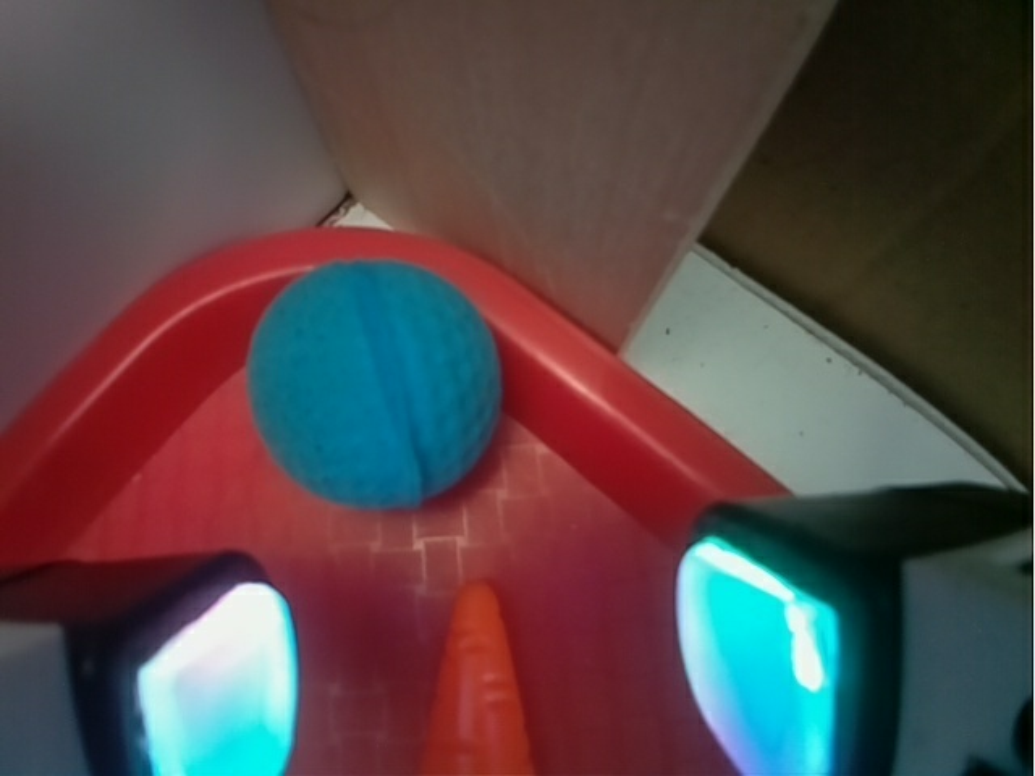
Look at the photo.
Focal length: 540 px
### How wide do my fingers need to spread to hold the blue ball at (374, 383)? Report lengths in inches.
1.4 inches

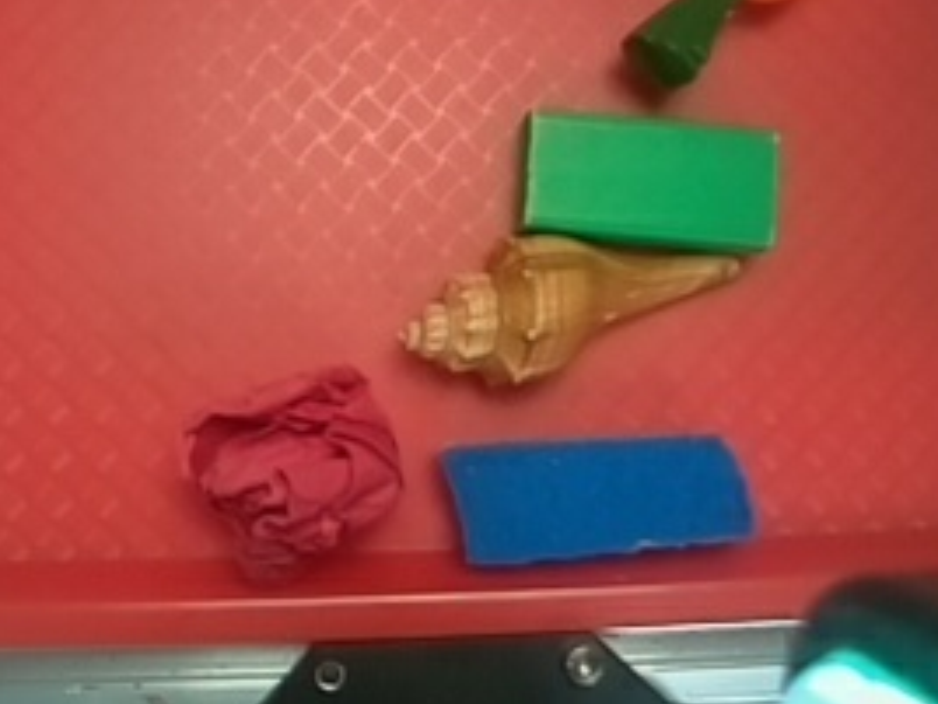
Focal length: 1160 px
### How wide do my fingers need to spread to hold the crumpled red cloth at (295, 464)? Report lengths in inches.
1.8 inches

